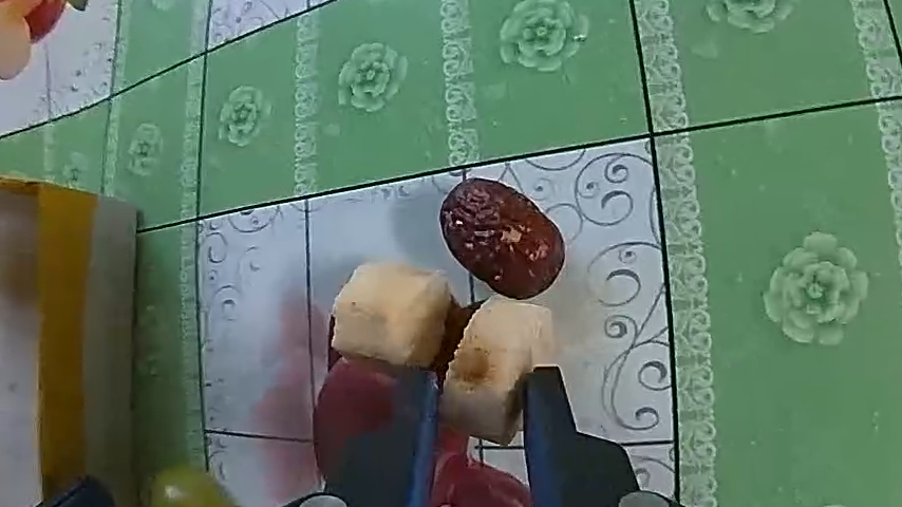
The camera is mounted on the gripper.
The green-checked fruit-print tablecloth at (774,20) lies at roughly 132 millimetres from the camera.
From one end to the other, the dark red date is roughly 31 millimetres.
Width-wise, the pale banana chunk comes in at 15 millimetres.
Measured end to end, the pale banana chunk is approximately 28 millimetres.
